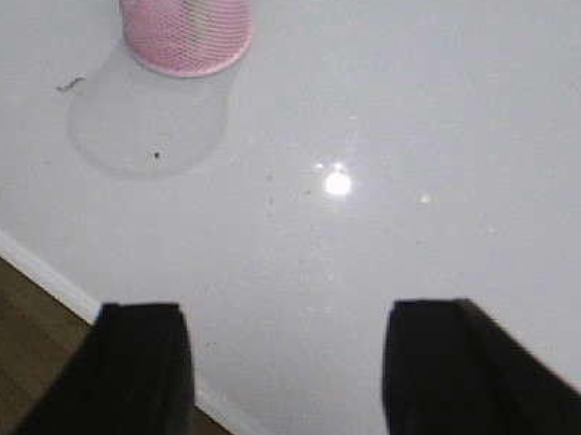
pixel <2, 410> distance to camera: 112.7 cm
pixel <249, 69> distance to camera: 44.0 cm
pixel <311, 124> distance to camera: 42.1 cm
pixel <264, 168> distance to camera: 40.4 cm
